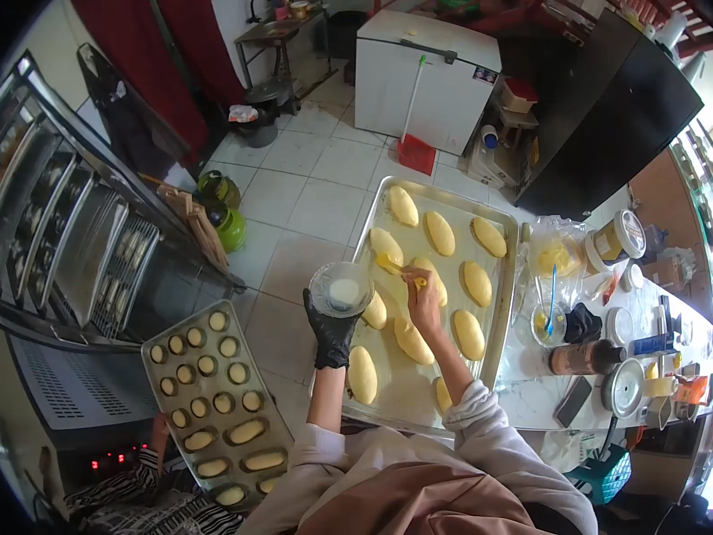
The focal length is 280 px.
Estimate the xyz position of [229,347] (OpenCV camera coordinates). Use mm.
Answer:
(-352, 217, 675)

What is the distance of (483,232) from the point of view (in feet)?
2.203

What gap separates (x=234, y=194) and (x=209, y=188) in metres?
0.187

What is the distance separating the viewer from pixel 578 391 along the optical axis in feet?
3.598

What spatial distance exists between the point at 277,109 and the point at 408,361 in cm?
174.9

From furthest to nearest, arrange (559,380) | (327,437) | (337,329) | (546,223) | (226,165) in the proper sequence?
(226,165), (546,223), (559,380), (337,329), (327,437)

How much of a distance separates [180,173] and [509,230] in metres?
1.717

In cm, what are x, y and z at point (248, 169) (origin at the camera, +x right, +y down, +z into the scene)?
(-73.1, -65.5, 165.9)

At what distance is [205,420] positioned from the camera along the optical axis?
59.9cm

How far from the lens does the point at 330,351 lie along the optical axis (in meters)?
0.463

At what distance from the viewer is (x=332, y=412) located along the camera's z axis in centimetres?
41.9

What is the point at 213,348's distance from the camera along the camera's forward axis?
2.207ft

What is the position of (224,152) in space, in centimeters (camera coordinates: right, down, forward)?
(-94.9, -82.0, 167.7)

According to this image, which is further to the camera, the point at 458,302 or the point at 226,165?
the point at 226,165

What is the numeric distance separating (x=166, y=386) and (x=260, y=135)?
1.698 meters

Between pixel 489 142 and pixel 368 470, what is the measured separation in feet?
5.879

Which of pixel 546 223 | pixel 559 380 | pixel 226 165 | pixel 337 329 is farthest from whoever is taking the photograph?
pixel 226 165

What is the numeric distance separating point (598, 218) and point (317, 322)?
2.322 m

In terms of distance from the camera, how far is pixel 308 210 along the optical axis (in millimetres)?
1624

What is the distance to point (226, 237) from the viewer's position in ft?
4.422

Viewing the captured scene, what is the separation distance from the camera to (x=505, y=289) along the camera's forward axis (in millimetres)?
619

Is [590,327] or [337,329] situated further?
[590,327]

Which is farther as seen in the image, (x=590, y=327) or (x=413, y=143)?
(x=413, y=143)
